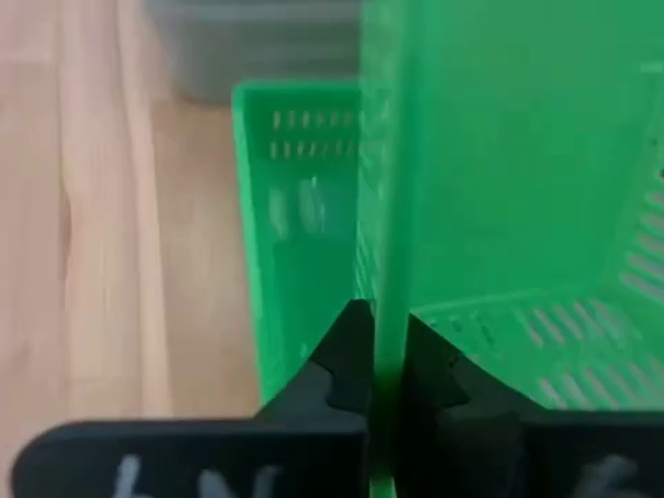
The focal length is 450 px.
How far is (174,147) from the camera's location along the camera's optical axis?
0.819 feet

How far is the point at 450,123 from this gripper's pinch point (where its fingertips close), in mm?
71

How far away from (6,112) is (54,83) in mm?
29

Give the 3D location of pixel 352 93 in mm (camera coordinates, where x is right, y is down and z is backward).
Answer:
(9, -73, -211)

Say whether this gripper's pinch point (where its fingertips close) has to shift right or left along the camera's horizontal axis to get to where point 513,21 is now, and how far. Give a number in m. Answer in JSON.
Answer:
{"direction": "right", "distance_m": 0.043}

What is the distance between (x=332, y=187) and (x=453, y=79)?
123 mm

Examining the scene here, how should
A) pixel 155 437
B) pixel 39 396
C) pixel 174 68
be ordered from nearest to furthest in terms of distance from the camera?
1. pixel 155 437
2. pixel 39 396
3. pixel 174 68

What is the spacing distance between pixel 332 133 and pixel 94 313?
149mm

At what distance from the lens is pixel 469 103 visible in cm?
13.9

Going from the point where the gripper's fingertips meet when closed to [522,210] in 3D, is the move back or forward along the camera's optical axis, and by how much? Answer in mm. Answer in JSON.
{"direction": "forward", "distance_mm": 52}

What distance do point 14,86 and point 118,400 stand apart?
0.585 feet

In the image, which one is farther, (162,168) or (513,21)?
(162,168)

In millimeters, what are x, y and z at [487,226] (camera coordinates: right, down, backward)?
(55, -8, -160)

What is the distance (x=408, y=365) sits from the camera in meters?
0.07

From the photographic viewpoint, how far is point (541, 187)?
0.16m

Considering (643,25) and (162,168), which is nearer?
(643,25)

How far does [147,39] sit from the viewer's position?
10.35 inches

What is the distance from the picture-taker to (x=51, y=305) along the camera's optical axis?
22.0 cm

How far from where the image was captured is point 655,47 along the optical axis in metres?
0.14

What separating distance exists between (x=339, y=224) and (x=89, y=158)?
0.14 meters

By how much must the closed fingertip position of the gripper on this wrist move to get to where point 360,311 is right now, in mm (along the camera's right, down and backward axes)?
(-4, -5, 12)

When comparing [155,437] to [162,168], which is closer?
[155,437]

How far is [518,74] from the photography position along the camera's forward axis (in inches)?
5.44

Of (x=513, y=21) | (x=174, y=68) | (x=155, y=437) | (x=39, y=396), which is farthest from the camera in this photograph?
(x=174, y=68)

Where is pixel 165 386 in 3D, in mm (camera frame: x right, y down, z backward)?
(-82, 68, -220)

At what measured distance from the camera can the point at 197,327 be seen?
22.9 cm

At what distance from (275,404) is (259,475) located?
0.03 meters
